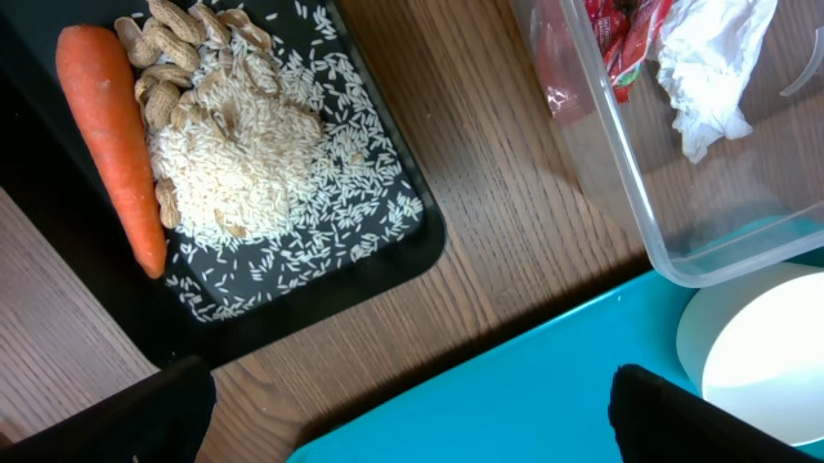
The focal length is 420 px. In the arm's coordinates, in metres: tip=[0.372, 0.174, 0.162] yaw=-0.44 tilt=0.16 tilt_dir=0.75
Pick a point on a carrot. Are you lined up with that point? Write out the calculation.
Carrot: pixel (95, 76)
Going straight down, the gripper lands at: (396, 206)
Error right in the picture ~ -0.144 m
Error up in the picture ~ 0.071 m
Picture right, in the arm's axes = (cos(yaw), sin(yaw)) = (cos(-0.44), sin(-0.44)) = (0.905, -0.426)
Picture up, in the arm's axes = (-sin(yaw), cos(yaw)) = (0.426, 0.905)
Move = error right * picture right + error up * picture up = -0.144 * (0.905, -0.426) + 0.071 * (0.426, 0.905) = (-0.100, 0.126) m
Target = tip + move = (0.372, 0.174) + (-0.100, 0.126) = (0.272, 0.300) m
Length of the move = sqrt((-0.100)**2 + 0.126**2) = 0.161 m
Lined up (within 0.02 m)? 0.161 >= 0.02, so no
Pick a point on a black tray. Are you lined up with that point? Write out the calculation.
Black tray: pixel (49, 180)
Going straight down, the gripper lands at: (396, 206)
Error right in the picture ~ -0.188 m
Error up in the picture ~ 0.019 m
Picture right, in the arm's axes = (cos(yaw), sin(yaw)) = (cos(-0.44), sin(-0.44)) = (0.905, -0.426)
Picture up, in the arm's axes = (-sin(yaw), cos(yaw)) = (0.426, 0.905)
Move = error right * picture right + error up * picture up = -0.188 * (0.905, -0.426) + 0.019 * (0.426, 0.905) = (-0.162, 0.097) m
Target = tip + move = (0.372, 0.174) + (-0.162, 0.097) = (0.210, 0.271) m
Length of the move = sqrt((-0.162)**2 + 0.097**2) = 0.189 m
Lined up (within 0.02 m)? 0.189 >= 0.02, so no
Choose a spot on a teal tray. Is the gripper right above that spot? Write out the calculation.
Teal tray: pixel (513, 409)
Going straight down, the gripper lands at: (396, 206)
Error right in the picture ~ 0.084 m
Error up in the picture ~ -0.154 m
Picture right, in the arm's axes = (cos(yaw), sin(yaw)) = (cos(-0.44), sin(-0.44)) = (0.905, -0.426)
Picture up, in the arm's axes = (-sin(yaw), cos(yaw)) = (0.426, 0.905)
Move = error right * picture right + error up * picture up = 0.084 * (0.905, -0.426) + (-0.154) * (0.426, 0.905) = (0.010, -0.175) m
Target = tip + move = (0.372, 0.174) + (0.010, -0.175) = (0.382, -0.001) m
Length of the move = sqrt(0.010**2 + (-0.175)**2) = 0.175 m
Lined up (within 0.02 m)? 0.175 >= 0.02, so no
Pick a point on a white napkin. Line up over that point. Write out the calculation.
White napkin: pixel (713, 30)
Going straight down, the gripper lands at: (396, 206)
Error right in the picture ~ 0.155 m
Error up in the picture ~ 0.095 m
Picture right, in the arm's axes = (cos(yaw), sin(yaw)) = (cos(-0.44), sin(-0.44)) = (0.905, -0.426)
Picture up, in the arm's axes = (-sin(yaw), cos(yaw)) = (0.426, 0.905)
Move = error right * picture right + error up * picture up = 0.155 * (0.905, -0.426) + 0.095 * (0.426, 0.905) = (0.181, 0.020) m
Target = tip + move = (0.372, 0.174) + (0.181, 0.020) = (0.553, 0.194) m
Length of the move = sqrt(0.181**2 + 0.020**2) = 0.182 m
Lined up before the move (within 0.02 m)? 0.182 >= 0.02, so no
